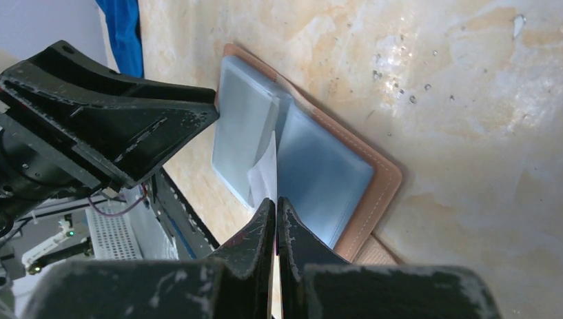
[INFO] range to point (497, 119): 0.096 m
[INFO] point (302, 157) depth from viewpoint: 0.163 m
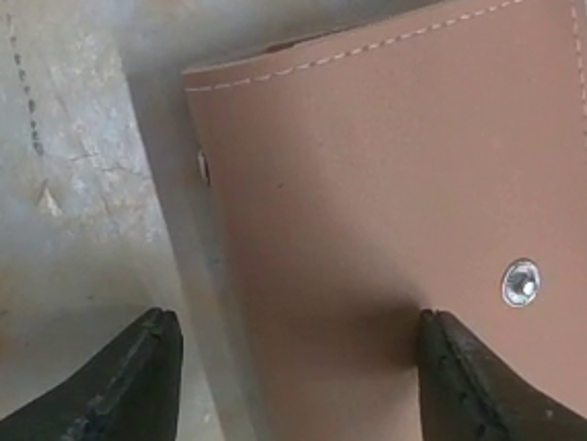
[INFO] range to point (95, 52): 0.142 m
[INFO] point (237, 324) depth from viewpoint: 0.162 m
